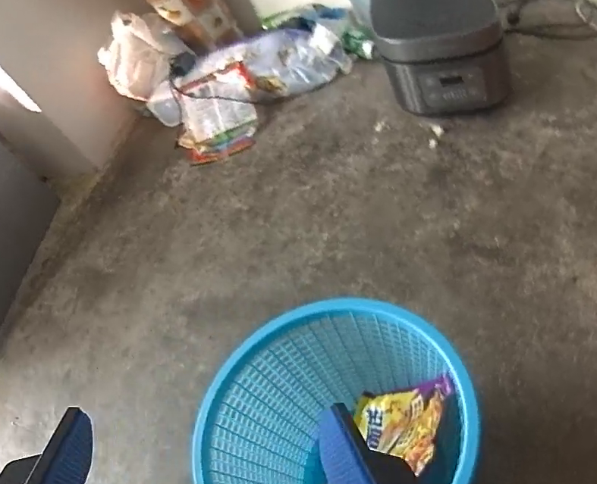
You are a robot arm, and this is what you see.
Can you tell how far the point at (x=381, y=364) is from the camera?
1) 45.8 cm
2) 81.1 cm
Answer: 1) 45.8 cm
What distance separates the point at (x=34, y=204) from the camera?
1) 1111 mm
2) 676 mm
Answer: 1) 1111 mm
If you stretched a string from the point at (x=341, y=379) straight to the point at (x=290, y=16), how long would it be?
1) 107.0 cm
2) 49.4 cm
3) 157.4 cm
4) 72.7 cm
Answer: 1) 107.0 cm
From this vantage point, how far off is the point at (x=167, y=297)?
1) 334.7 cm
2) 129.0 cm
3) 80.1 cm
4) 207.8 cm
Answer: 3) 80.1 cm
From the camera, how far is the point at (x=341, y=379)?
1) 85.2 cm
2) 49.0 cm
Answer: 2) 49.0 cm
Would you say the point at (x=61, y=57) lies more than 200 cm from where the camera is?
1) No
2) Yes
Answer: 1) No
